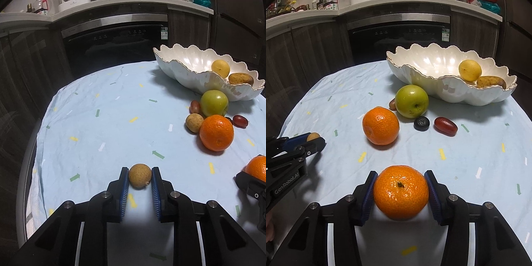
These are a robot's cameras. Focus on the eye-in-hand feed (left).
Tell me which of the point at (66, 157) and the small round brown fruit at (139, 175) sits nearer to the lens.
small round brown fruit at (139, 175)
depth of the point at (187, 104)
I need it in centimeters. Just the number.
20.3
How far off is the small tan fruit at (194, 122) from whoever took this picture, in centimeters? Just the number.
15.0
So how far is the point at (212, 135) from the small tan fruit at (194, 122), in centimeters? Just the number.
3.6
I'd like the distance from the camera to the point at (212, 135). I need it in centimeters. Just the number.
12.0
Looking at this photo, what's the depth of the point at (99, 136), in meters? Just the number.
0.170
